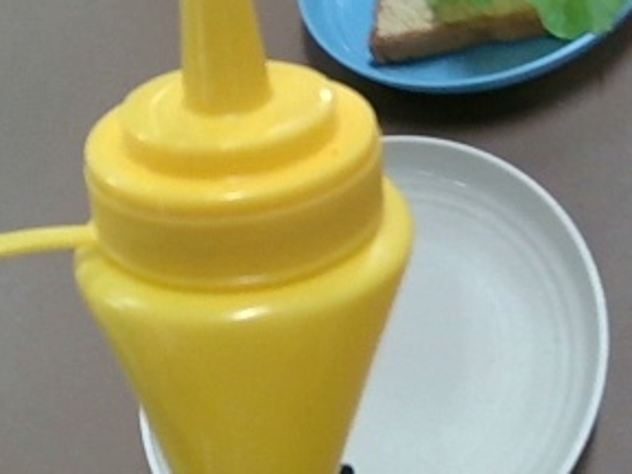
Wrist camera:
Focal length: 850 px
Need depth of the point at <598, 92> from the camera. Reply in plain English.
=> It's about 15.3 inches away.
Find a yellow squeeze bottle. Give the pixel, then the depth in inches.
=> <239, 339>, 3.9 inches
